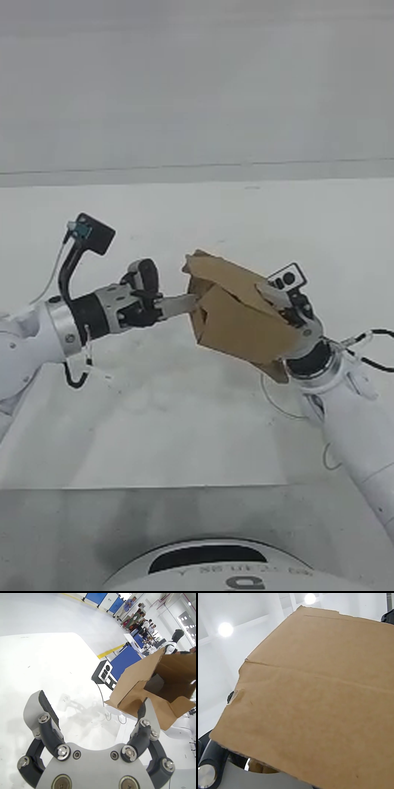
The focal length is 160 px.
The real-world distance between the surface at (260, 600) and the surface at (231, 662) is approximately 1.61m.
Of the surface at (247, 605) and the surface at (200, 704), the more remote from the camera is the surface at (200, 704).
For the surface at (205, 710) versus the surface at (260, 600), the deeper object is the surface at (205, 710).
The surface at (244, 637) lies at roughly 3.59m from the camera.
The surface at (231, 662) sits 3.72m from the camera.
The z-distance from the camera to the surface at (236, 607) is 3.25m.
